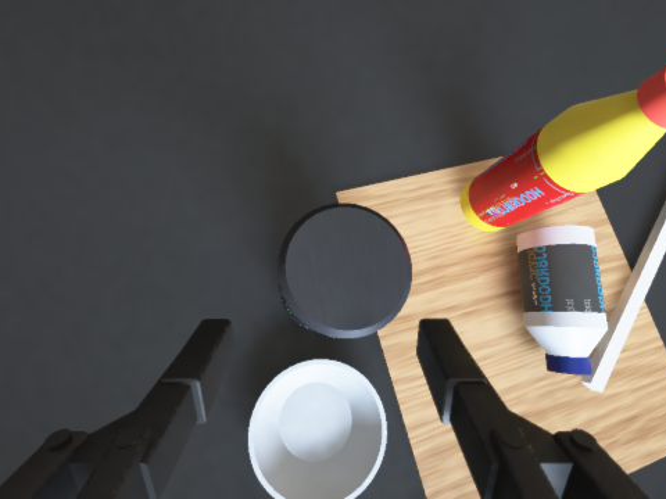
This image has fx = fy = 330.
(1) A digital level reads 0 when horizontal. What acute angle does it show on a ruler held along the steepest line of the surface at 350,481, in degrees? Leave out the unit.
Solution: 61
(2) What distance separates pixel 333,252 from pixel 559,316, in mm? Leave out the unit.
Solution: 198
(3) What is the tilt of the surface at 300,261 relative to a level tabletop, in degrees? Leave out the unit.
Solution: 0
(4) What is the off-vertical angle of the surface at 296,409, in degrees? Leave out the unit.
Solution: 90
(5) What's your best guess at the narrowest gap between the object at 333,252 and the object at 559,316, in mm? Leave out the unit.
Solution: 134
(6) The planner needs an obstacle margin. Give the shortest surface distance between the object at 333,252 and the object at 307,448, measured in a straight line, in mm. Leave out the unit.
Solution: 19
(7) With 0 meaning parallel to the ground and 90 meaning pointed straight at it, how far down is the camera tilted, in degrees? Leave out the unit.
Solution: 75
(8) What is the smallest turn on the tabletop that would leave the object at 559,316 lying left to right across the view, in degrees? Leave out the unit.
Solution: 88
